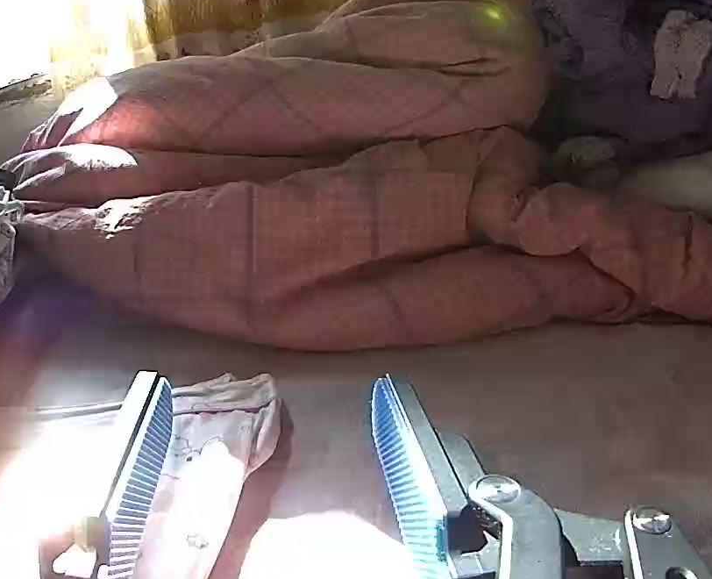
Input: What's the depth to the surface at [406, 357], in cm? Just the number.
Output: 44.0
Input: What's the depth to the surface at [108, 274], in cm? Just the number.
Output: 48.8
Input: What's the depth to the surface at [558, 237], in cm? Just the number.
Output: 44.4
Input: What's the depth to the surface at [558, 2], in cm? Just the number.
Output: 45.9
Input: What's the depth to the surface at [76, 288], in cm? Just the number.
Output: 55.8
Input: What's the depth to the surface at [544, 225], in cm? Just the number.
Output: 44.8
